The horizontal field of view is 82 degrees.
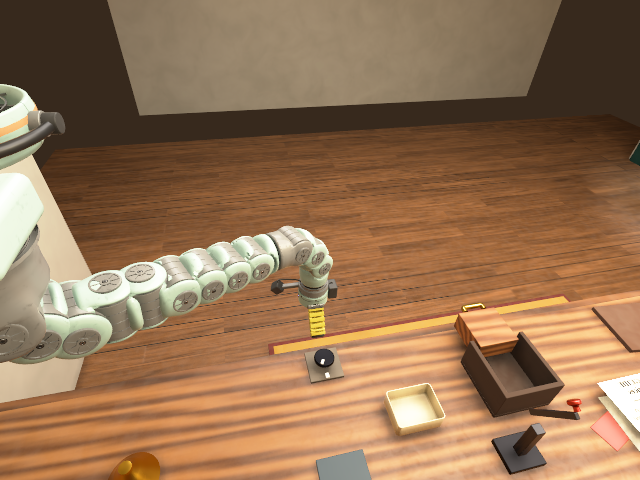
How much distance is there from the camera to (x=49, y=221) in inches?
80.05

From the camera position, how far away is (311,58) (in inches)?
210.25

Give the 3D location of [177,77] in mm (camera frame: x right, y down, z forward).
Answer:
(-1971, -2248, 5105)

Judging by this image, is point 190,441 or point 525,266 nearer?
point 190,441

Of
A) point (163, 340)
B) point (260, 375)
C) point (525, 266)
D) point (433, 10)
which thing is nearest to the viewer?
point (260, 375)

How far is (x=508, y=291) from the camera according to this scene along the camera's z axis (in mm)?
2782

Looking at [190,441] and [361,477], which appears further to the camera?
[190,441]

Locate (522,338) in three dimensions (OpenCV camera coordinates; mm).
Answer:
(595, 289, 1084)

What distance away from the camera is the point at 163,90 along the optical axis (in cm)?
516.6

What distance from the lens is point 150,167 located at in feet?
13.506

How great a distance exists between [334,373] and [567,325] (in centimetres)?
82.2

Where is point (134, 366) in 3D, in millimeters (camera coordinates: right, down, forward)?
(-1110, 757, 2208)

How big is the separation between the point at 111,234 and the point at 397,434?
3040 millimetres

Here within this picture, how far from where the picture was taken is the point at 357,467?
34.87 inches

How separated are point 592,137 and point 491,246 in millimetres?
3372

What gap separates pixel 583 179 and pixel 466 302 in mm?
2696

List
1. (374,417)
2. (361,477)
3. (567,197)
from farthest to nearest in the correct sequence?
1. (567,197)
2. (374,417)
3. (361,477)

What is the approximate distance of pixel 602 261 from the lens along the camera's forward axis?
10.116ft

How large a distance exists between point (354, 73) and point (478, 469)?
18.491 ft

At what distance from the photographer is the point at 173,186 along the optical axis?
3.817m

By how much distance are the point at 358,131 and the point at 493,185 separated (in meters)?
1.942

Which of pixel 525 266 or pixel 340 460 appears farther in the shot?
pixel 525 266

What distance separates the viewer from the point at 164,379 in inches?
41.58
